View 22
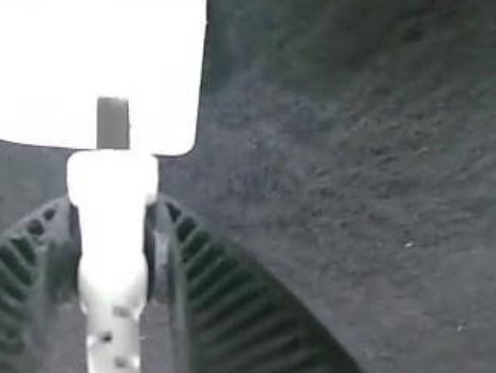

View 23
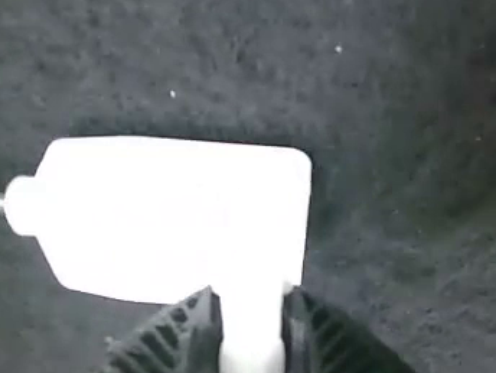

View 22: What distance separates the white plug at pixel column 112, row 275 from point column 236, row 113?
~0.048 metres
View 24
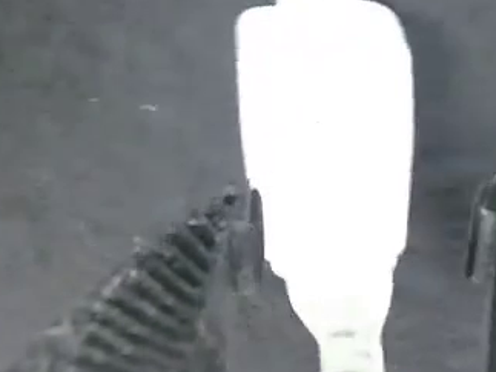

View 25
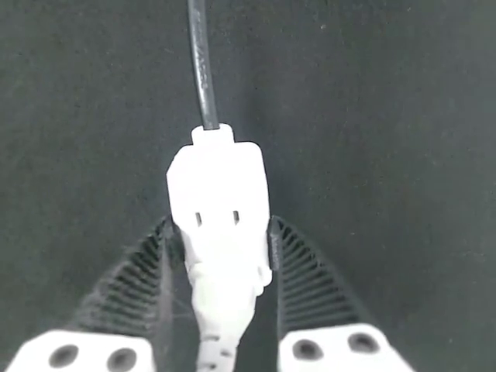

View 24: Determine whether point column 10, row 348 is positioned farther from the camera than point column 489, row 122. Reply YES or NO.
YES.
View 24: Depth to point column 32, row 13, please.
0.142 metres from the camera.
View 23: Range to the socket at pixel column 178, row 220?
Approximately 0.128 metres.
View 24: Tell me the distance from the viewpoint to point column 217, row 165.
0.158 metres or so.
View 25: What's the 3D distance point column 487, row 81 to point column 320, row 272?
0.155 metres
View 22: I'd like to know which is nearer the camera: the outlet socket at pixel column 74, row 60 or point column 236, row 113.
Going with the outlet socket at pixel column 74, row 60.
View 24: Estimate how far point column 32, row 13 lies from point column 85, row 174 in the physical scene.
My estimate is 0.040 metres.
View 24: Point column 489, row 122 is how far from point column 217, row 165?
My estimate is 0.060 metres.
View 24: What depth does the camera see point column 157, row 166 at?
Estimated at 0.160 metres.
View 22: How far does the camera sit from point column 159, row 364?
0.235 metres from the camera.
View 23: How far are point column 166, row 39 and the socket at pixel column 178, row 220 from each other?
It's about 0.036 metres.
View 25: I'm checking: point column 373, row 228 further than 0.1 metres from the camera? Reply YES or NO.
YES.
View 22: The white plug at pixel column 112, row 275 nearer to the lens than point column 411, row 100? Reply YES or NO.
YES.
